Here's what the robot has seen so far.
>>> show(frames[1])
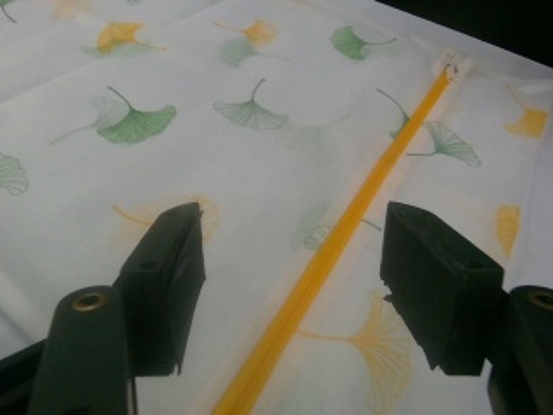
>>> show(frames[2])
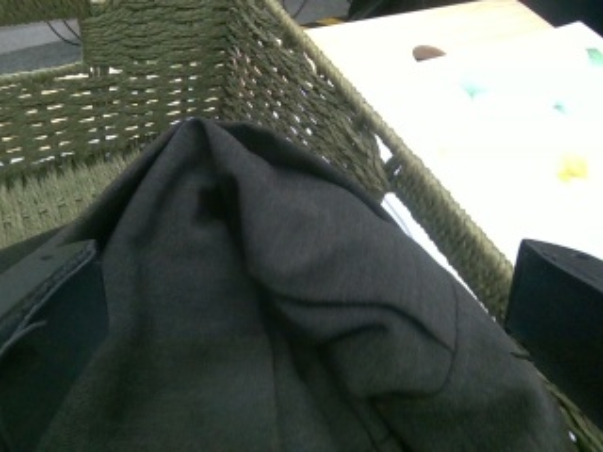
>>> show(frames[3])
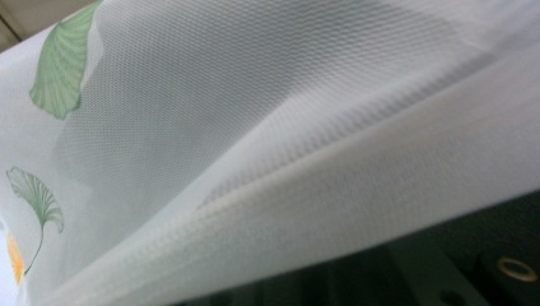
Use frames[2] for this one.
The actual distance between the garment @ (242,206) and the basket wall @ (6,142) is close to 6.7 in.
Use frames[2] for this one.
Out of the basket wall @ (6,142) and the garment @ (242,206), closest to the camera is the garment.
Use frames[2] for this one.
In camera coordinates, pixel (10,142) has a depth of 8.5 in.
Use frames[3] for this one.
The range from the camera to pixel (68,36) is 4.5 in.
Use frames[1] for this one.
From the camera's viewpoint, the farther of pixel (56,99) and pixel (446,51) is pixel (446,51).
